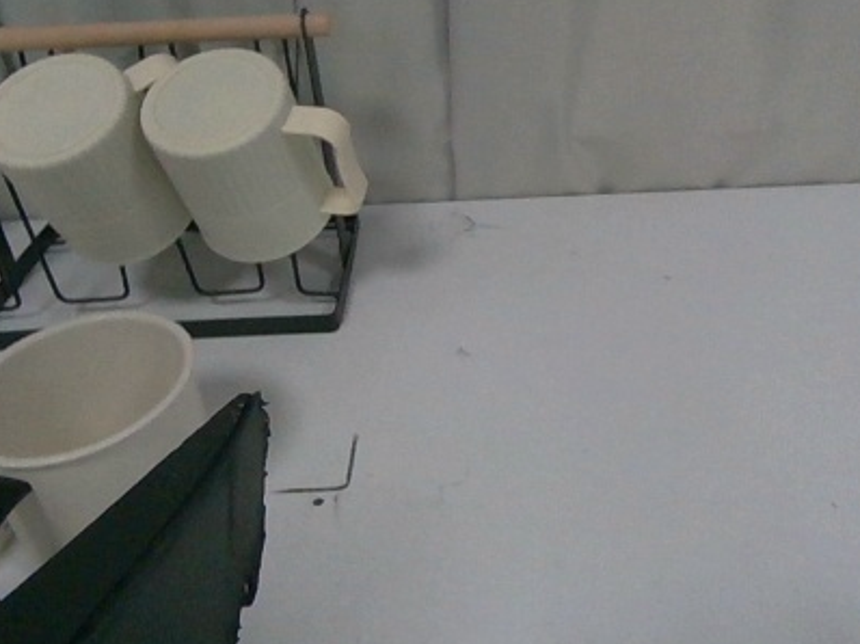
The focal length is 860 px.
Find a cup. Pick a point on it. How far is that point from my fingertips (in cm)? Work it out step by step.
Where the fingertips would meet: pixel (581, 398), depth: about 10.0 cm
Cup: pixel (225, 128), depth: about 42.2 cm
Ahead = object depth - fingertip depth = 42.2 - 10.0 = 32.2 cm
Right of the fingertips: about -14.9 cm
Down from the fingertips: about -6.0 cm
Total distance = sqrt(ahead^2 + right^2 + down^2) = sqrt(32.2^2 + (-14.9)^2 + (-6.0)^2) = 36.0 cm
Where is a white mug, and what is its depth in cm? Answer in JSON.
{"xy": [59, 124], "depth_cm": 42.1}
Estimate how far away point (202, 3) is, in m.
0.53
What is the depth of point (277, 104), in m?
0.43
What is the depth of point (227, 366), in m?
0.50
